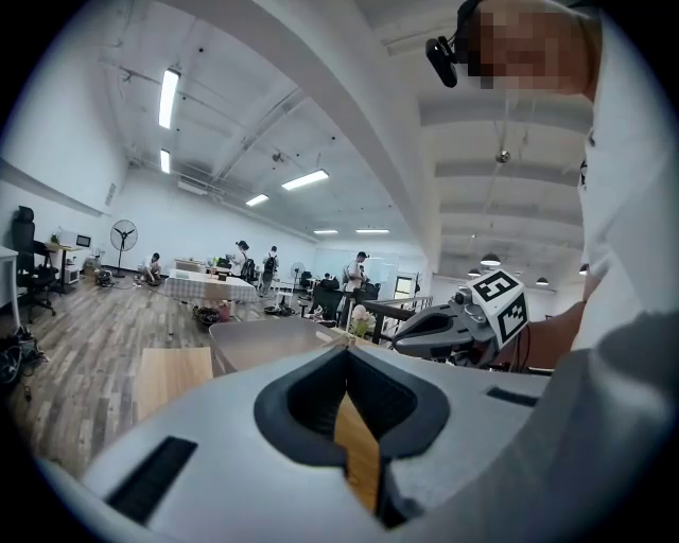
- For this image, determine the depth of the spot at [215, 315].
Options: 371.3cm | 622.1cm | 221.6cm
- 221.6cm
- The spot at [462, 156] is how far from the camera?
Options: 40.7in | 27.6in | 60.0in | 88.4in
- 88.4in
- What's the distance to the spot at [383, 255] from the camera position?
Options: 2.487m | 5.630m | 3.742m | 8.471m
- 5.630m
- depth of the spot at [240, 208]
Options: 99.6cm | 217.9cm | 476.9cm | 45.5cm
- 476.9cm
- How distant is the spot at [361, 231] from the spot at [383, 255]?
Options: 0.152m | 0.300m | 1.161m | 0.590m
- 1.161m
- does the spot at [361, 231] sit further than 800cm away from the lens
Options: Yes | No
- No
